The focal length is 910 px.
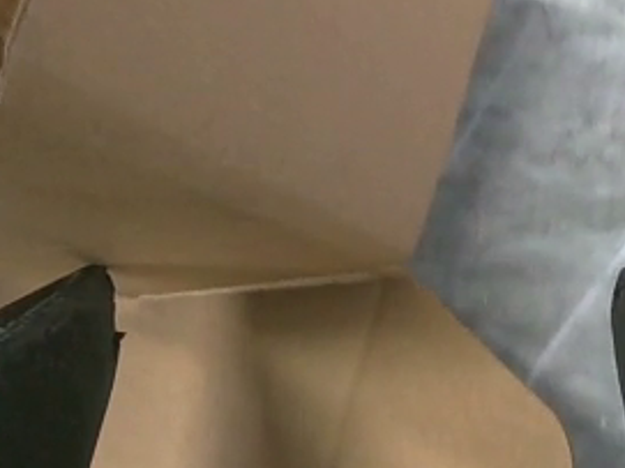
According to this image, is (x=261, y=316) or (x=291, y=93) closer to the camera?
(x=291, y=93)

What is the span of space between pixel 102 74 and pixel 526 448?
112 millimetres

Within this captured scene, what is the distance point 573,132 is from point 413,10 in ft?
0.198

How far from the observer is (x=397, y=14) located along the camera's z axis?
0.129 metres

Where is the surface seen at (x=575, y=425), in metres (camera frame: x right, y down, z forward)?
(0.051, 0.037, 0.173)

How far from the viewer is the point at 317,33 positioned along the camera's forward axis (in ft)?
0.374

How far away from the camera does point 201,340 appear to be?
0.189m

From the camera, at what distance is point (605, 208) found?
175 millimetres

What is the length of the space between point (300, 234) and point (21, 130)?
51 mm

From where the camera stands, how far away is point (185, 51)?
95mm

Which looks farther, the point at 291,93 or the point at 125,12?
the point at 291,93

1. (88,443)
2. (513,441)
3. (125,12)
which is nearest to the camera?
(125,12)

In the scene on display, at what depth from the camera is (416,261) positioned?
0.607 feet

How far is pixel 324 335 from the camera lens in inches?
7.10

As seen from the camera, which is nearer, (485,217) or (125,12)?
(125,12)

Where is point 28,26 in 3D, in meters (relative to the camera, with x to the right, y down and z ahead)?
(-0.024, -0.018, 0.078)

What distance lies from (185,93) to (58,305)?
0.152ft

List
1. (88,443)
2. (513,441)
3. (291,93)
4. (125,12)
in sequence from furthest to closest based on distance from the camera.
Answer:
1. (513,441)
2. (88,443)
3. (291,93)
4. (125,12)

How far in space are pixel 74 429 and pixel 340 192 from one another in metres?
0.051

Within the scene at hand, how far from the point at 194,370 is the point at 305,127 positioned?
0.086 metres

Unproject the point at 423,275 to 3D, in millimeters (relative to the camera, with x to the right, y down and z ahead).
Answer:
(23, 8, 184)

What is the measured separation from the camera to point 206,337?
18.9cm

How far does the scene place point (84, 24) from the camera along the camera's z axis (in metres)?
0.083
